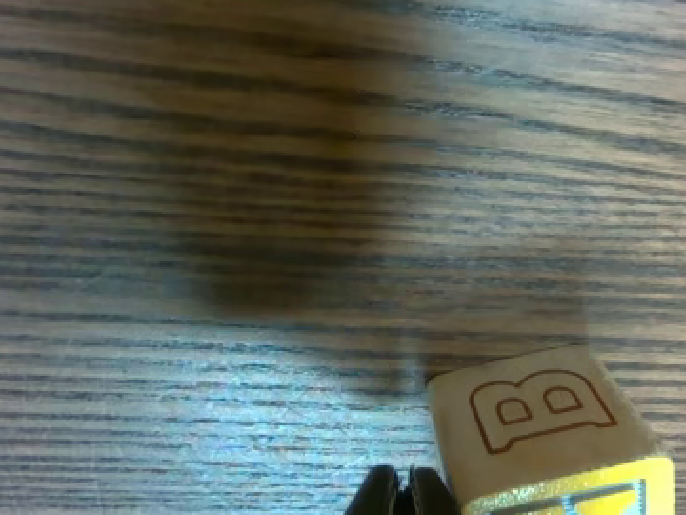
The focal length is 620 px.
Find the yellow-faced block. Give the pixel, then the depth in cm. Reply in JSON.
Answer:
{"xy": [547, 477], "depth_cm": 8.0}

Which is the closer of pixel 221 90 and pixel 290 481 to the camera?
pixel 221 90

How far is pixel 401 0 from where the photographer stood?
0.085 meters

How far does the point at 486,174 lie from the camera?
0.309 ft

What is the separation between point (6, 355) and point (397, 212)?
0.067 meters

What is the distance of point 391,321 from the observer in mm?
103

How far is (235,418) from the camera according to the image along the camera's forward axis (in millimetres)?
109

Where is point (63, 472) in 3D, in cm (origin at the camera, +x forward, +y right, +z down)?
(11.2, -4.9, 3.8)

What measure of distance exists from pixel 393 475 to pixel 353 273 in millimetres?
32

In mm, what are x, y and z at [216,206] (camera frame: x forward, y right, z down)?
(95, -19, -8)

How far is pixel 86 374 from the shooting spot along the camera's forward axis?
10.5cm

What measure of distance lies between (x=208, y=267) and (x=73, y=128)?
2.7 cm

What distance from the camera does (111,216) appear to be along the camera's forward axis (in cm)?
9.6

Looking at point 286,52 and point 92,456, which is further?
point 92,456

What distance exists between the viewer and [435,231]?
0.097m

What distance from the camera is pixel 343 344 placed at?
0.104 meters

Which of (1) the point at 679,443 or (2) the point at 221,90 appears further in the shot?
(1) the point at 679,443

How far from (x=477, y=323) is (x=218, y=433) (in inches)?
1.94
